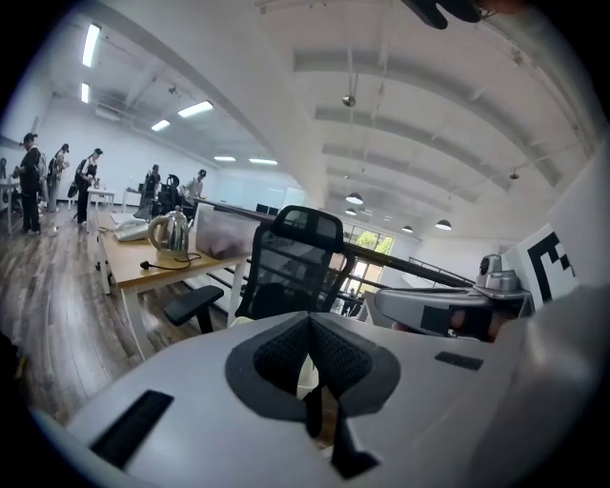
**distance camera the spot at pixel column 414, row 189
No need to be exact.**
4.6 metres

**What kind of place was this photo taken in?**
A large open office or workshop

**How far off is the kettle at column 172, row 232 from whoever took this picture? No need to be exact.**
0.5 metres

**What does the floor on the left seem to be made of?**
Wood planks

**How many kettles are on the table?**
There is one kettle on the table.

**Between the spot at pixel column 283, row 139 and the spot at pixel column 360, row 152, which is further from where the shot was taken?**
The spot at pixel column 360, row 152

